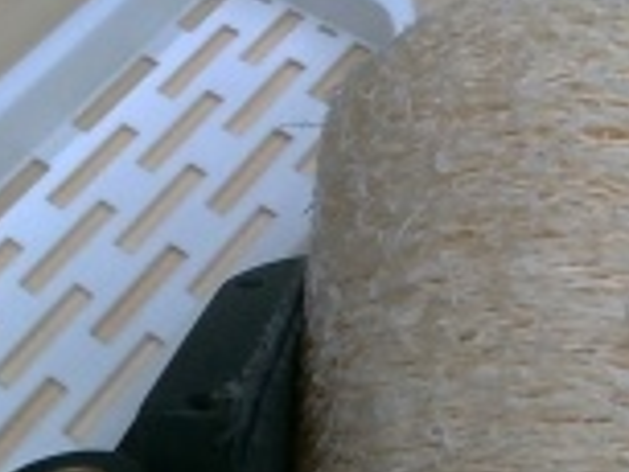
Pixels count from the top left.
Input: distance camera the spot at pixel (113, 281)
Output: 17.2cm.
Input: Give me the range from the camera to the loofah sponge located at (536, 375).
Output: 5.8cm.
Input: Please compare the spot at pixel (256, 84) and the spot at pixel (483, 297) and say which is nearer to the camera.
Output: The spot at pixel (483, 297).
Input: How far away does the spot at pixel (71, 96) sit from the point where this was shot?
Output: 18.9cm.
Input: Say how much deeper the spot at pixel (256, 30) sits than the spot at pixel (446, 322).
Output: 13.6cm.
Input: How much distance separates the camera from the spot at pixel (618, 289)?
Output: 6.0cm.
Input: From the loofah sponge located at (536, 375), how far is the spot at pixel (483, 297)?
Output: 0.7cm.
